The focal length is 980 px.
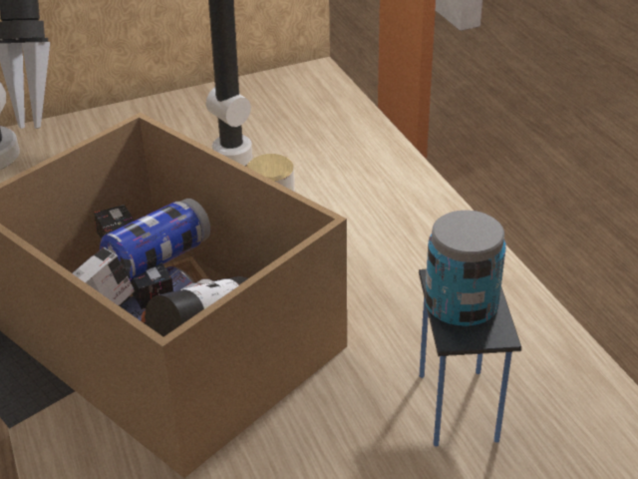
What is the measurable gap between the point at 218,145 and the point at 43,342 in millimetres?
543

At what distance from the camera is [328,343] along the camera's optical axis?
1302mm

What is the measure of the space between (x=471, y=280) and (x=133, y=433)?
1.537ft

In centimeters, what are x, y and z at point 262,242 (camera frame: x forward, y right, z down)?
(134.8, -7.8, 0.5)

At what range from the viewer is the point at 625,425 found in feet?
4.02

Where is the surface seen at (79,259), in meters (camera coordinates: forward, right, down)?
(1.440, -0.355, 0.030)

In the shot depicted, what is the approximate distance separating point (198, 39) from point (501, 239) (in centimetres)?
102.6

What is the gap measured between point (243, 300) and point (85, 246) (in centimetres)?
41.9

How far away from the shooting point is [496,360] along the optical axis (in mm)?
1319

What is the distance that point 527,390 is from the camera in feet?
4.18

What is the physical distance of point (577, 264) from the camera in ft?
9.02

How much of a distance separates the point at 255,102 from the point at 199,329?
34.80 inches

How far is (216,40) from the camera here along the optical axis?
5.132 ft

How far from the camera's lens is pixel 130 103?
1.89 meters

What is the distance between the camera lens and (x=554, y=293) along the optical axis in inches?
104.53

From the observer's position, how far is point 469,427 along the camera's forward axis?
4.026ft

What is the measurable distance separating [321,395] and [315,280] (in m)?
0.16

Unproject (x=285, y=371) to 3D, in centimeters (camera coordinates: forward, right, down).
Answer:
(124.8, -4.3, 16.9)
